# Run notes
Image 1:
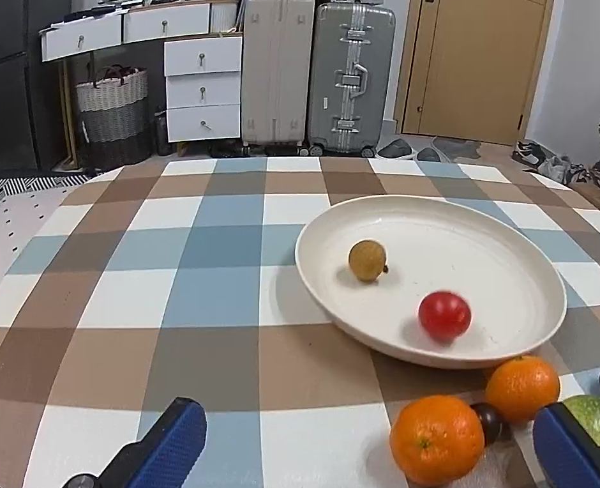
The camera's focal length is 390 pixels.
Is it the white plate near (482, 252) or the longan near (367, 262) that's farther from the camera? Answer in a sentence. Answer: Of the two, the white plate near (482, 252) and the longan near (367, 262), the farther is the white plate.
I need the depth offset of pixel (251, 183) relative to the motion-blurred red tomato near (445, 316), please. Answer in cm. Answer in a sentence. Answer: Pixel (251, 183) is more remote from the camera than the motion-blurred red tomato near (445, 316) by 23.4 cm.
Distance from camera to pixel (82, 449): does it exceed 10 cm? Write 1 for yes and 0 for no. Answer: 1
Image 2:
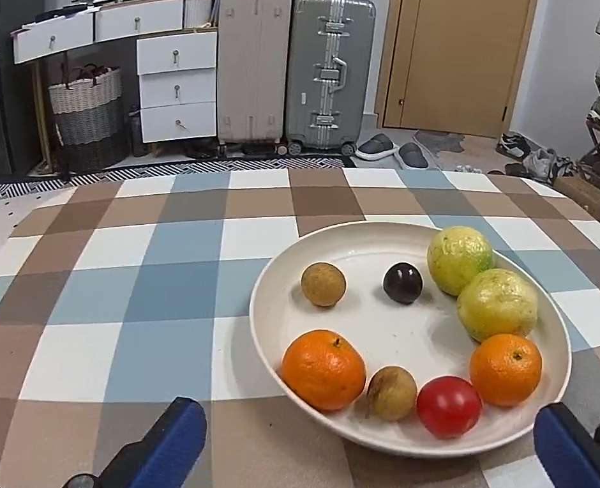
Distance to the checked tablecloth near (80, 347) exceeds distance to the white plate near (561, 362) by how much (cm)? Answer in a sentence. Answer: The camera's distance to the checked tablecloth near (80, 347) is greater than its distance to the white plate near (561, 362) by 4.0 cm.
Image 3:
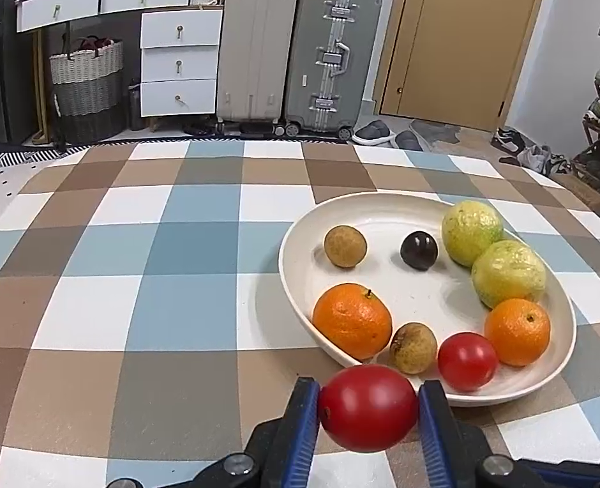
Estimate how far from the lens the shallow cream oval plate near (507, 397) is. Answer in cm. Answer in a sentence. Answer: Measured from the camera, the shallow cream oval plate near (507, 397) is 16.6 cm away.
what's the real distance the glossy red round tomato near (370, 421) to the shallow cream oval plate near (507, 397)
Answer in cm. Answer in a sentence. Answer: The vector from the glossy red round tomato near (370, 421) to the shallow cream oval plate near (507, 397) has a length of 10.4 cm.
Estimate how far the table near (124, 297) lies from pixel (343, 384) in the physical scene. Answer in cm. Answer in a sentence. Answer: The direct distance between pixel (343, 384) and the table near (124, 297) works out to 18.6 cm.
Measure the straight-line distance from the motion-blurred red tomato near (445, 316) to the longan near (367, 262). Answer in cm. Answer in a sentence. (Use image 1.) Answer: The motion-blurred red tomato near (445, 316) and the longan near (367, 262) sit about 7.8 cm from each other.
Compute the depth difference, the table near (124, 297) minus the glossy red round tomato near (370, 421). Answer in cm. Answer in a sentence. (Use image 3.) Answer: Along the depth axis, the table near (124, 297) lies beyond the glossy red round tomato near (370, 421) by 13.9 cm.
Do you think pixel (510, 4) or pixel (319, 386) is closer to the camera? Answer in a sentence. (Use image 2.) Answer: Weighing pixel (510, 4) against pixel (319, 386) for camera distance, the nearer is pixel (319, 386).
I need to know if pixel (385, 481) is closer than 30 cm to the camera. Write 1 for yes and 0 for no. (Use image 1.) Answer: 1
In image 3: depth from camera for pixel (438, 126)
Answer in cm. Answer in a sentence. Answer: The range from the camera to pixel (438, 126) is 251.9 cm.
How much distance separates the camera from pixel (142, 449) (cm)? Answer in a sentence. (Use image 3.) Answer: Pixel (142, 449) appears at a camera distance of 16.2 cm.
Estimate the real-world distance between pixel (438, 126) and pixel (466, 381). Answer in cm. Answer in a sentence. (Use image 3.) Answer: Going straight from pixel (438, 126) to pixel (466, 381) covers 263.9 cm.
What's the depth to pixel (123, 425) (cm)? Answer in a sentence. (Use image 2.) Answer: The camera sees pixel (123, 425) at a depth of 18.9 cm.
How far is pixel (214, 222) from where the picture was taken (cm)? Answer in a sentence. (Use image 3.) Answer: As far as I can tell, pixel (214, 222) is 32.8 cm from the camera.
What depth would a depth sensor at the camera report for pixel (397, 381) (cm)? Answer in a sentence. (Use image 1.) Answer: Pixel (397, 381) sits 21.8 cm from the camera.
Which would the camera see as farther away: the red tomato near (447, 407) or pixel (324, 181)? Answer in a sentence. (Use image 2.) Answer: Of the red tomato near (447, 407) and pixel (324, 181), the more distant from the viewpoint is pixel (324, 181).
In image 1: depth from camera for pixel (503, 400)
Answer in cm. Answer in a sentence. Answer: In camera coordinates, pixel (503, 400) has a depth of 17.2 cm.
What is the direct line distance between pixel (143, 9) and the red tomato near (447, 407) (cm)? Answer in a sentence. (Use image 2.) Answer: The Euclidean distance from pixel (143, 9) to the red tomato near (447, 407) measures 186.1 cm.
